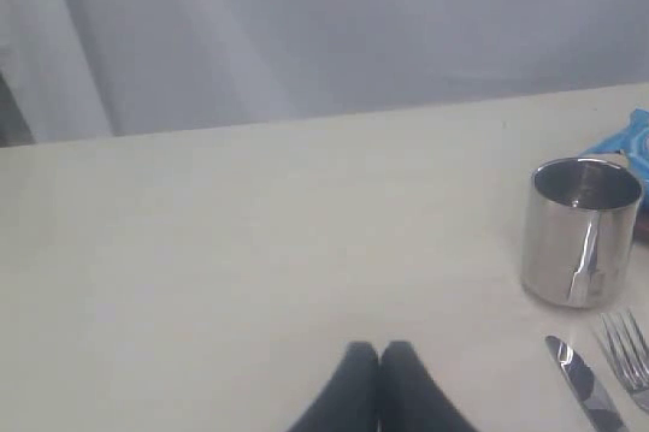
Estimate the camera's range to the fork.
35.3 cm
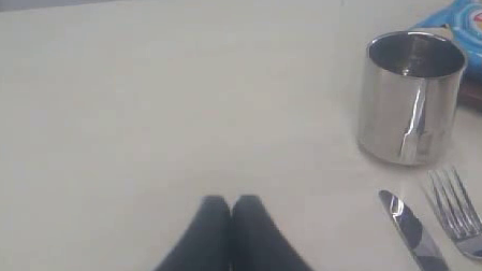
Estimate the camera's range to the fork.
35.3 cm
